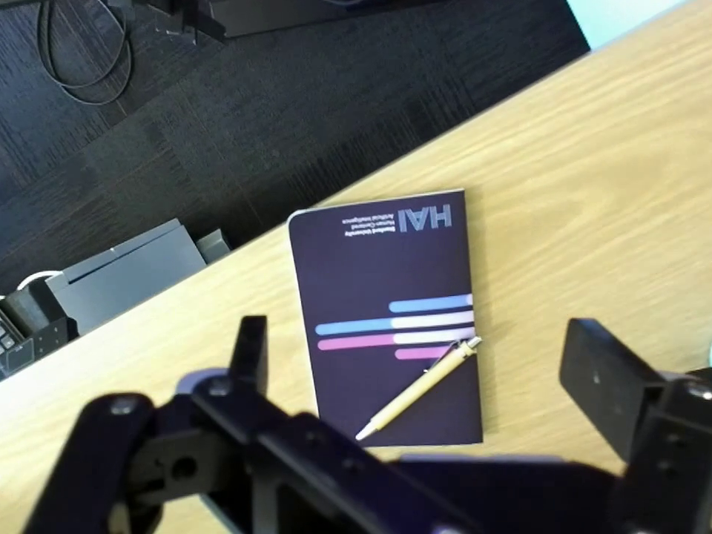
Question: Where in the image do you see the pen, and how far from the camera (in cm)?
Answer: [418, 389], 45 cm

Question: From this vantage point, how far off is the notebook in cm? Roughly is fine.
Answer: The depth is 43 cm.

